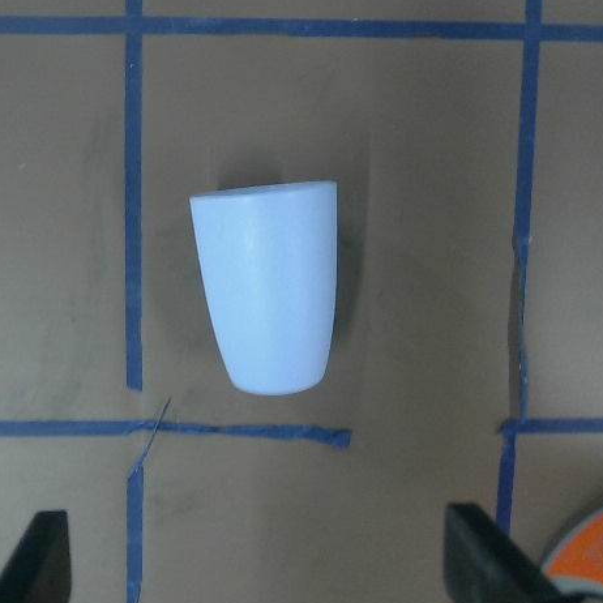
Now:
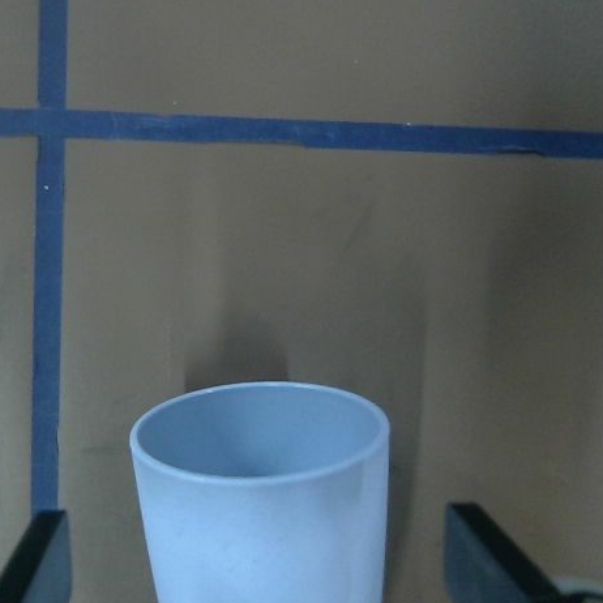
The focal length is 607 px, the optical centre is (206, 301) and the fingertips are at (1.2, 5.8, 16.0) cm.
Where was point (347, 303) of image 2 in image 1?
[318, 136]
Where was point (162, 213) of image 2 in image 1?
[202, 80]
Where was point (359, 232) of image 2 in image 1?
[325, 90]
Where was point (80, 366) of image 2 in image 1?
[153, 179]
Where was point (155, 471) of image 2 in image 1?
[207, 207]
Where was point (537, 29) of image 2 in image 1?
out of view
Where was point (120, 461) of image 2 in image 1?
[180, 239]
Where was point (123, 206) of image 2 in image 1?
[178, 76]
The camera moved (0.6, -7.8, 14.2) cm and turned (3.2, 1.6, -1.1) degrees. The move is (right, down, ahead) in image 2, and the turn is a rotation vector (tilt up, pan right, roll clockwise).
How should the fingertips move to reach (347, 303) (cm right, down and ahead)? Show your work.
In image 1: (318, 136)
Lens distortion: small
Corrected for the turn = (318, 136) rotated by (-3.2, -1.6, 1.1) degrees = (302, 175)
Disparity in y = 175 - 303 = -128 px
Pixels from centre = 175 - 301 = -126 px
Depth = (focal length · move down - pixels from centre · move ahead) / disparity = (607 · (-7.8) - (-126) · 14.2) / (-128) = (-4734.6 - (-1789.2)) / (-128) = -2945.4 / (-128) = 23.0 cm
Right of the camera = (x - centre x) · depth / focal length = (347 - 206) · 23.0 / 607 = 5.3 cm
Down from the camera = (y - centre y) · depth / focal length = (303 - 301) · 23.0 / 607 = 0.1 cm
Offset = (right, down, depth) - fingertips = (5.3, 0.1, 23.0) - (1.2, 5.8, 16.0) = (4.1, -5.7, 7.0) cm
Between the fingers? no
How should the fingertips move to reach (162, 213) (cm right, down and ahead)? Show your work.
In image 1: (202, 80)
Lens distortion: small
Corrected for the turn = (202, 80) rotated by (-3.2, -1.6, 1.1) degrees = (189, 117)
Disparity in y = 117 - 213 = -96 px
Pixels from centre = 117 - 301 = -184 px
Depth = (focal length · move down - pixels from centre · move ahead) / disparity = (607 · (-7.8) - (-184) · 14.2) / (-96) = (-4734.6 - (-2612.8)) / (-96) = -2121.8 / (-96) = 22.1 cm
Right of the camera = (x - centre x) · depth / focal length = (162 - 206) · 22.1 / 607 = -1.6 cm
Down from the camera = (y - centre y) · depth / focal length = (213 - 301) · 22.1 / 607 = -3.2 cm
Offset = (right, down, depth) - fingertips = (-1.6, -3.2, 22.1) - (1.2, 5.8, 16.0) = (-2.8, -9.0, 6.1) cm
Between the fingers? no
